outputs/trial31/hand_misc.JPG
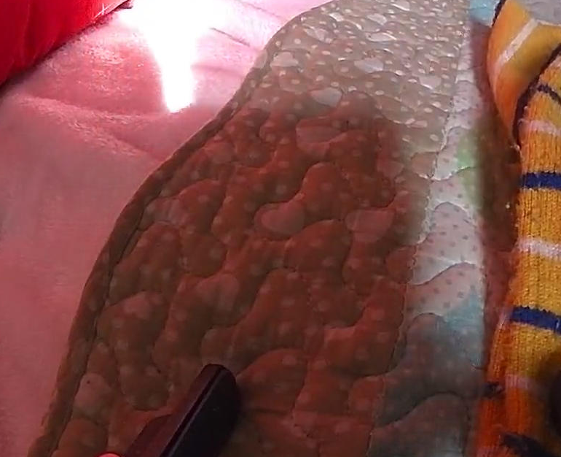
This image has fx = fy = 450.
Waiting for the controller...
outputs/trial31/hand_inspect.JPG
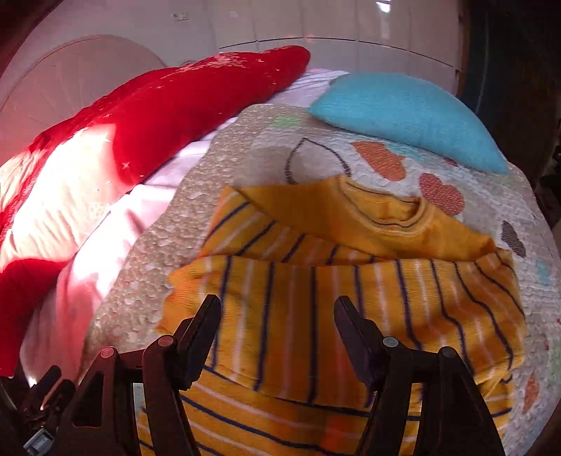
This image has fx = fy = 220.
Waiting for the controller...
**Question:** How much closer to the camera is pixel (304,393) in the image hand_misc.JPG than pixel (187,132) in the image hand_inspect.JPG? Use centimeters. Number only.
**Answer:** 28.2

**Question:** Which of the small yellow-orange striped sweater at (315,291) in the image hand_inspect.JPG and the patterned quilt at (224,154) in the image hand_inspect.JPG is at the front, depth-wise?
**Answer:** small yellow-orange striped sweater

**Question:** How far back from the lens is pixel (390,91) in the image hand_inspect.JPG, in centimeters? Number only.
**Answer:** 28.2

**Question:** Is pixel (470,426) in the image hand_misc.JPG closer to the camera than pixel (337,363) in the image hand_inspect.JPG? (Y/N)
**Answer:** Y.

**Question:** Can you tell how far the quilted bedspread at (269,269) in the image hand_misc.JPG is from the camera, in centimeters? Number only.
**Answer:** 13.9

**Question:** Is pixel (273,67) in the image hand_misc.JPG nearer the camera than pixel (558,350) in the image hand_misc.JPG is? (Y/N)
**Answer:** N.

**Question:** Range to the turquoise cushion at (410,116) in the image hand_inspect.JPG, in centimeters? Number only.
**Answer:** 28.5

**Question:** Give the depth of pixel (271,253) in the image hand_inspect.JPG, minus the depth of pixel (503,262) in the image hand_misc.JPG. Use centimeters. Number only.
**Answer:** 7.9

